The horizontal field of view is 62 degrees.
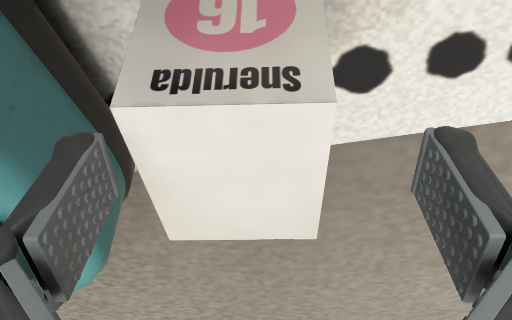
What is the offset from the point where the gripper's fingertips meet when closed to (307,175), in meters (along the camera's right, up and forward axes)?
(0.021, -0.007, 0.059)

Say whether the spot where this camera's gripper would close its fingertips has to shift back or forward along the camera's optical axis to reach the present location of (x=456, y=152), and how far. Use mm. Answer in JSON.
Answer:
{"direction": "back", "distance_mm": 22}

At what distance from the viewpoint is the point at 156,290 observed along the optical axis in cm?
75.1

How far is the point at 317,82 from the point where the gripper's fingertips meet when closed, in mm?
46

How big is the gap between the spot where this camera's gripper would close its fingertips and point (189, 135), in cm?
4.9

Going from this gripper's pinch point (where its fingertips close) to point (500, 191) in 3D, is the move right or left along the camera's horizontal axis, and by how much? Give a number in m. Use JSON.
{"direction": "right", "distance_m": 0.057}

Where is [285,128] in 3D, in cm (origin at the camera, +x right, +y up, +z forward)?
(1.2, 1.2, 17.0)

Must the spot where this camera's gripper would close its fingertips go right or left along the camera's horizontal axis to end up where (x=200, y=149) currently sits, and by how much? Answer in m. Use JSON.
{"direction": "left", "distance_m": 0.026}

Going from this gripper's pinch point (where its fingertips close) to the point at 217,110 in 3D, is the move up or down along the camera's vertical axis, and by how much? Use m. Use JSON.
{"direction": "up", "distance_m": 0.019}

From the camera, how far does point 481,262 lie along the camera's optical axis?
0.317 ft

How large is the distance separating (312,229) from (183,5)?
133 mm

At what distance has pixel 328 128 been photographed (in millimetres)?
169

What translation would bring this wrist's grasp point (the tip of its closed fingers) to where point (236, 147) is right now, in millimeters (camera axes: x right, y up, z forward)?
(-10, 5, 43)

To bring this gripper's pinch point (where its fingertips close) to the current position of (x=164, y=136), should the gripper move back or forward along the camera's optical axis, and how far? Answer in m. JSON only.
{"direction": "forward", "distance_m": 0.038}

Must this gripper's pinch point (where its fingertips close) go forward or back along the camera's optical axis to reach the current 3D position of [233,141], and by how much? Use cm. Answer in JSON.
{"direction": "forward", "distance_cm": 4.0}

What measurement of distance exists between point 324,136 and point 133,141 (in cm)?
7.9

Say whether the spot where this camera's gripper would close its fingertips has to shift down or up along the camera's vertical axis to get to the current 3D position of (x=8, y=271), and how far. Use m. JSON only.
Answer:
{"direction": "down", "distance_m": 0.023}

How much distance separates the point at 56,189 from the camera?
108 millimetres

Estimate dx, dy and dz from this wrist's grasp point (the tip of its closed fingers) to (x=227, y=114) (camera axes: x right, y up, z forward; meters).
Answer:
(-0.013, 0.017, 0.027)

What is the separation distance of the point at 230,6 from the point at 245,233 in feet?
0.396
